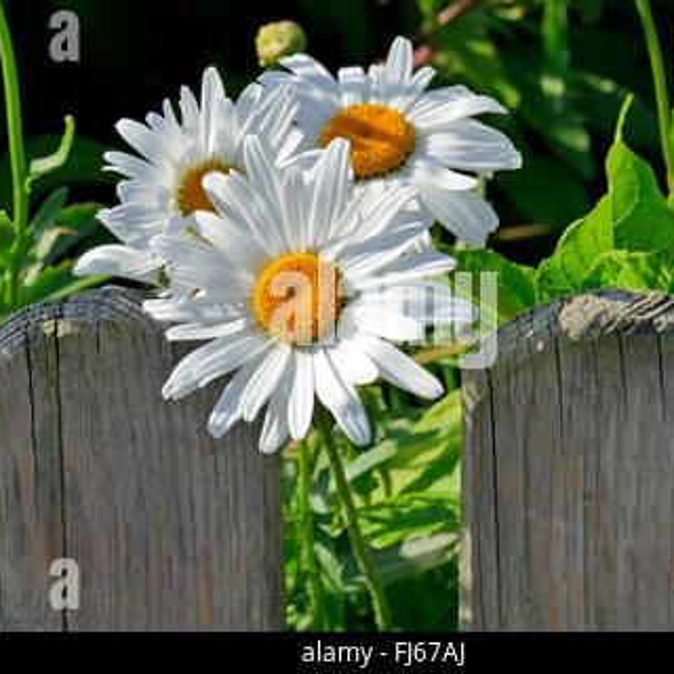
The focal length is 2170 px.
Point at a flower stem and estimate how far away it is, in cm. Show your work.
Pixel: (352, 521)
Edge pixels: (319, 409), (388, 630)
Size in pixels = √((388 - 319)² + (630 - 409)²) = 232 px
Physical size ≈ 6.9 cm
Depth = focal length × physical size / size in pixels = 2170 × 6.9 / 232 = 64.5 cm
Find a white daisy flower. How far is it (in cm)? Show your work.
Pixel: (285, 308)
Edge pixels: (163, 392), (449, 258)
Size in pixels = √((449 - 163)² + (392 - 258)²) = 316 px
Physical size ≈ 8.3 cm
Depth = focal length × physical size / size in pixels = 2170 × 8.3 / 316 = 57.0 cm
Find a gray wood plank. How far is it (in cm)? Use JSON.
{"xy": [620, 468], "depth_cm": 59.3}
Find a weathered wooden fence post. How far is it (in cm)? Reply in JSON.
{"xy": [108, 481], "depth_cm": 60.4}
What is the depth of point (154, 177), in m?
0.619
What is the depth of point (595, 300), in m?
0.576
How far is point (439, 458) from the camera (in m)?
0.727
